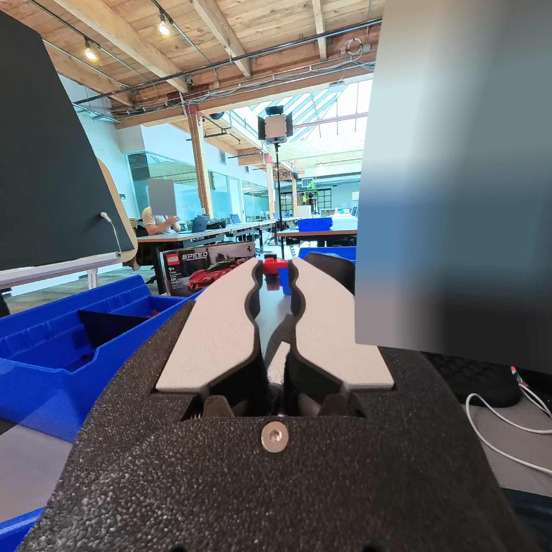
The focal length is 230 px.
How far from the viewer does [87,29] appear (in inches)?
120.94

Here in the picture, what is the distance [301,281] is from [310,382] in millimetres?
46

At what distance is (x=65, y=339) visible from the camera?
14.49 inches

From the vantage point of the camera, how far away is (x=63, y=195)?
411 mm

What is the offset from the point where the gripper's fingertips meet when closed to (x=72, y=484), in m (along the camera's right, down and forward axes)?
(-0.041, 0.051, -0.098)

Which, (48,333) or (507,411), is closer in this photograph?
(507,411)

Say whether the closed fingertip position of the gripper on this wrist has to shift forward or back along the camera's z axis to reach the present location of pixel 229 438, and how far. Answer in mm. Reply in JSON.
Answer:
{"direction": "back", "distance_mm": 95}

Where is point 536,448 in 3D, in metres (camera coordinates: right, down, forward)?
(0.230, 0.153, 0.205)

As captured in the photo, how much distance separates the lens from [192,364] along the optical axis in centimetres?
7.0

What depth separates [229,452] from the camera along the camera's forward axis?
47 millimetres

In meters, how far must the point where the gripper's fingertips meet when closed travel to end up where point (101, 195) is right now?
0.515

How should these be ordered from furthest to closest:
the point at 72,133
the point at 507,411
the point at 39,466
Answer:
1. the point at 72,133
2. the point at 507,411
3. the point at 39,466

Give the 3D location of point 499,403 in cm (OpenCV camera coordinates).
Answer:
(23.7, 13.5, 24.6)

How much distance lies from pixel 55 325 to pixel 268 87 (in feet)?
16.062

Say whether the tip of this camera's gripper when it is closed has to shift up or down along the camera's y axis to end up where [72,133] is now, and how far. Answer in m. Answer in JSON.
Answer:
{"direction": "up", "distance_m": 0.271}

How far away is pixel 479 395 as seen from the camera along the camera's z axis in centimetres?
25.0

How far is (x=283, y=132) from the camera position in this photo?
2155 mm

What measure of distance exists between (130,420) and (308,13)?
182.25 inches

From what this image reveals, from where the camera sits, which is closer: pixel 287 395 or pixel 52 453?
pixel 287 395

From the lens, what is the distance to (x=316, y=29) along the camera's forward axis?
3327 millimetres

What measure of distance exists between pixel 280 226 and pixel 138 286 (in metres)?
2.242

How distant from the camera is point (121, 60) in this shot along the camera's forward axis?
11.902 ft

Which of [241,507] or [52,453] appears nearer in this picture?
[241,507]

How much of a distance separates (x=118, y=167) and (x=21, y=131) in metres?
5.877

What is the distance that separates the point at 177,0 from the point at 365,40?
256.8 cm

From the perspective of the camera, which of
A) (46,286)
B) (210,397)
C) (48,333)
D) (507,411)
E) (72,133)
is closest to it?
(210,397)

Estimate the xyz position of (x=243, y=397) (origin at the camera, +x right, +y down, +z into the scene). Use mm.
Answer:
(-11, 39, 75)
